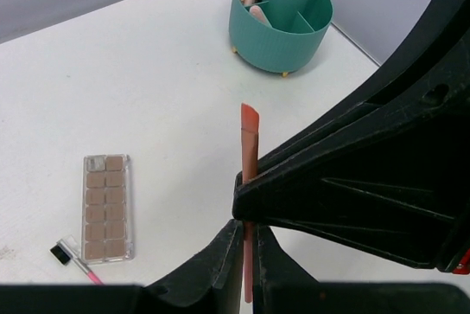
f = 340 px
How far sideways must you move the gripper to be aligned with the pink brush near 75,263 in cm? 19.3 cm to the left
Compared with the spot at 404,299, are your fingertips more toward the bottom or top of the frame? top
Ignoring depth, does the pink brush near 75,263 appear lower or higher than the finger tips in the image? lower
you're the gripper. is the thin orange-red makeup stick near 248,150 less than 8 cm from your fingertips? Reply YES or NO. YES
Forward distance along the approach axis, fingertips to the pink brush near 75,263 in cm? about 8.3 cm
